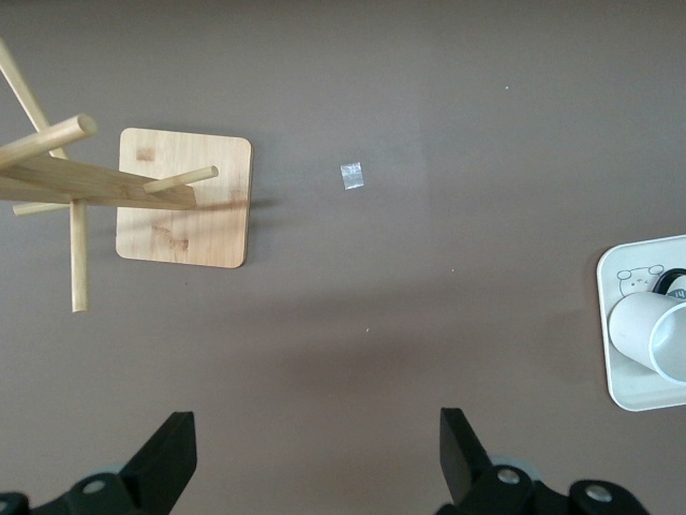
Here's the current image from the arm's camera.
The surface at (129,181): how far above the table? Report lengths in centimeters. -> 16.5 cm
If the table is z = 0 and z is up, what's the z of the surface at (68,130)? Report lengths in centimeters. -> 34.0 cm
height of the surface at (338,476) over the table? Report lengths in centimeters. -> 0.0 cm
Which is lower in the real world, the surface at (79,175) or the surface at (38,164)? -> the surface at (79,175)
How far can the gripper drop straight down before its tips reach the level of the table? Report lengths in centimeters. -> 37.0 cm
